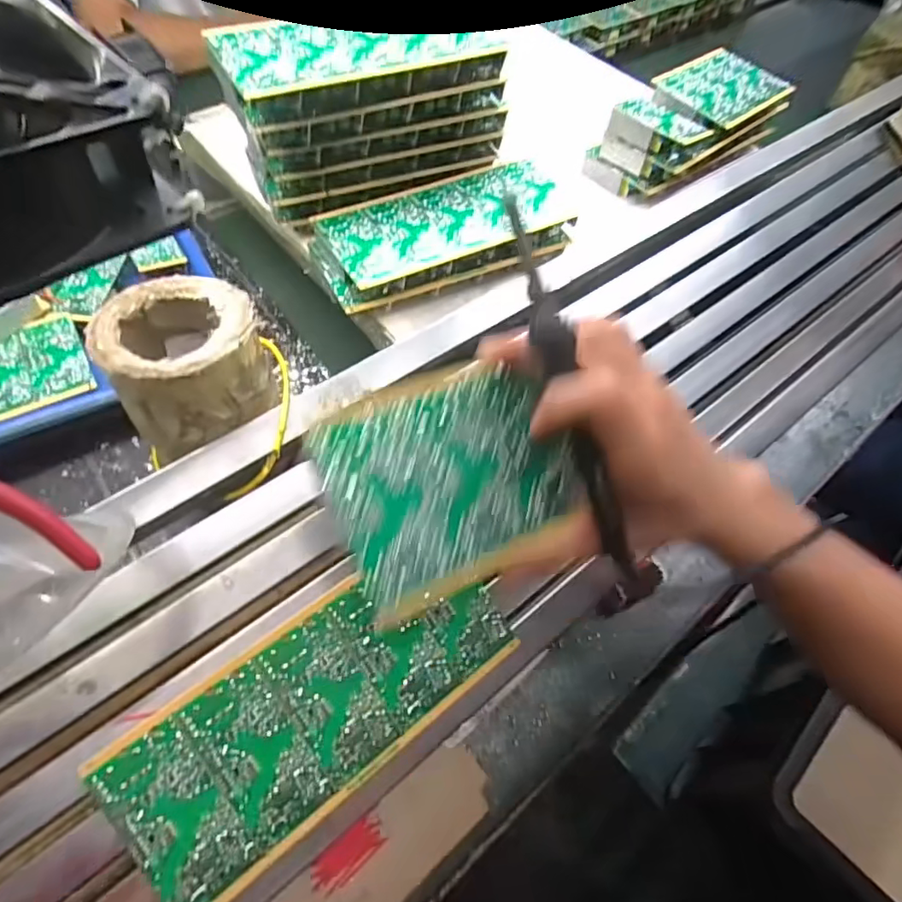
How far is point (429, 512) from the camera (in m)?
0.26
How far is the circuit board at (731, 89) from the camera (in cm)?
56.1
